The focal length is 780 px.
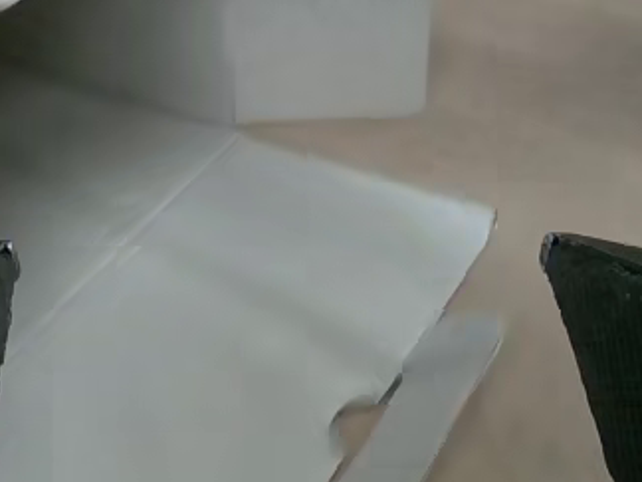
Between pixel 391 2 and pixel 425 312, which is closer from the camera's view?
pixel 425 312

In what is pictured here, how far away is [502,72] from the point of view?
0.244 metres

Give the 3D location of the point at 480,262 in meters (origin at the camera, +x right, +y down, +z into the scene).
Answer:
(0.037, 0.005, 0.187)

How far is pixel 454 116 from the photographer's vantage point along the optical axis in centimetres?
23.0

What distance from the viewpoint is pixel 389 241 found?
194 mm

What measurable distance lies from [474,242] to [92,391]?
0.096 metres

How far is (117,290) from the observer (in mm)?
188

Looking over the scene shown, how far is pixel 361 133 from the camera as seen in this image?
22.7 centimetres

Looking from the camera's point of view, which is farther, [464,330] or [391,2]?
[391,2]

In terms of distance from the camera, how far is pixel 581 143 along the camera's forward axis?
21.8 cm

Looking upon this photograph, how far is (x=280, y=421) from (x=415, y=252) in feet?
0.184

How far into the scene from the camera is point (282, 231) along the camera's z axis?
20.0 cm

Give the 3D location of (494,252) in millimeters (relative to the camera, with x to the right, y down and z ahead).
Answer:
(41, 3, 189)

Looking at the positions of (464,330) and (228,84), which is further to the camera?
(228,84)

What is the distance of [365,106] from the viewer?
23.5cm

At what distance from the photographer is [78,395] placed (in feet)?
0.541

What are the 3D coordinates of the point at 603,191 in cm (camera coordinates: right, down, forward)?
(7.1, -1.3, 20.3)

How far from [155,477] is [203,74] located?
0.126 meters

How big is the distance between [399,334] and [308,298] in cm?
2.3

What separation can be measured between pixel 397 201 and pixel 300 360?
0.056m
